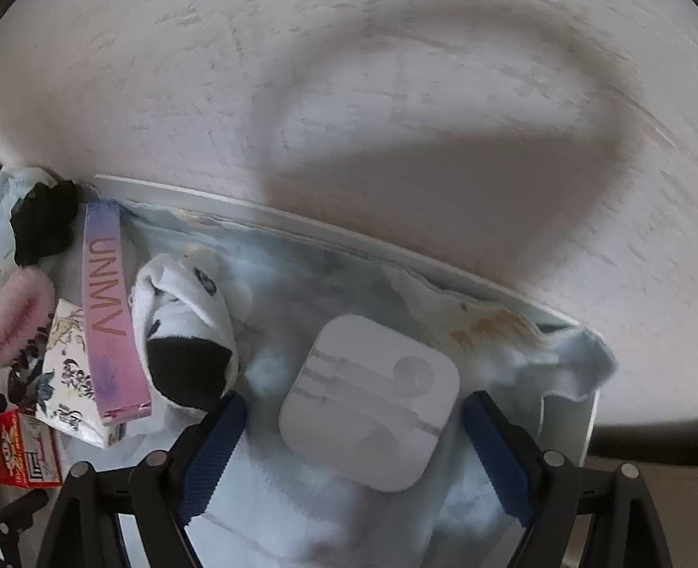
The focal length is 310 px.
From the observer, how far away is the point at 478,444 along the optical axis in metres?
0.090

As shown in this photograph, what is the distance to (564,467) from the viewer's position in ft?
0.184

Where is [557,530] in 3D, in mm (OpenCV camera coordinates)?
(45, 51, 37)

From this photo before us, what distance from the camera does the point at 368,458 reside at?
101 millimetres

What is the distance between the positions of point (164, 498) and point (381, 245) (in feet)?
0.380

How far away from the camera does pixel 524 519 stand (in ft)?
0.166

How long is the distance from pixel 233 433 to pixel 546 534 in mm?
102

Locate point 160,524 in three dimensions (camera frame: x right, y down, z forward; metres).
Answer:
(-0.042, 0.051, 0.041)

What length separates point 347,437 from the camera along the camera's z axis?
10.5 centimetres

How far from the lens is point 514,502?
58 millimetres

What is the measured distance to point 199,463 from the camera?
69 mm

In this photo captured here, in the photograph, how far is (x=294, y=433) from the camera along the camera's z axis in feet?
0.347

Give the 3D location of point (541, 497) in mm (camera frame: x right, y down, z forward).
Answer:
(49, 52, 51)

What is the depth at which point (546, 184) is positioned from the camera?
0.072m
